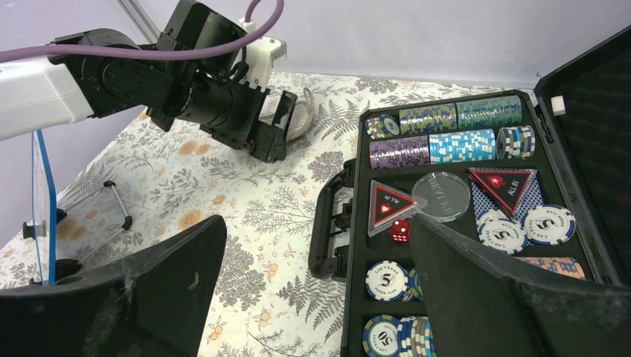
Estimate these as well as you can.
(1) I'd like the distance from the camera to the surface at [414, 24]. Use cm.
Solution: approximately 49.1 centimetres
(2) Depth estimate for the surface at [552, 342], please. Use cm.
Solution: approximately 6.0 centimetres
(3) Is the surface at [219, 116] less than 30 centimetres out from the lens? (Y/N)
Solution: N
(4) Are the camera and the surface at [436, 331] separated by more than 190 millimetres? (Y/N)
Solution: N
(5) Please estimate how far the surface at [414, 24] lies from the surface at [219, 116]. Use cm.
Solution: approximately 32.9 centimetres
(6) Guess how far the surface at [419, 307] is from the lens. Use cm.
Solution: approximately 28.0 centimetres
